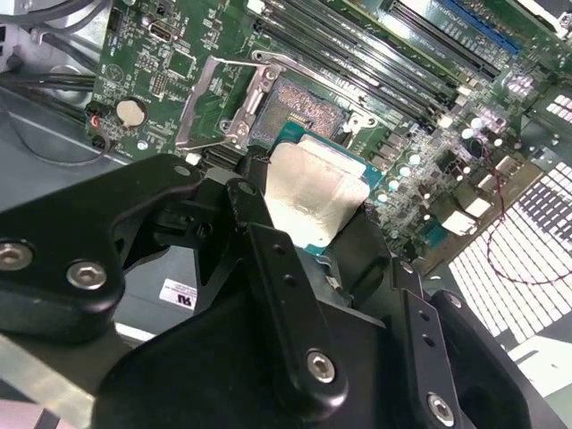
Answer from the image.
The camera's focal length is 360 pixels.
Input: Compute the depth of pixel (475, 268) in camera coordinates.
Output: About 26.9 cm
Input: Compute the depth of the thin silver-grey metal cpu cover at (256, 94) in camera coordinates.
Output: About 24.8 cm
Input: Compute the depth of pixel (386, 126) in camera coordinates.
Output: About 26.7 cm
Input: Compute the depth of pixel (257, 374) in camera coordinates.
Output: About 6.3 cm
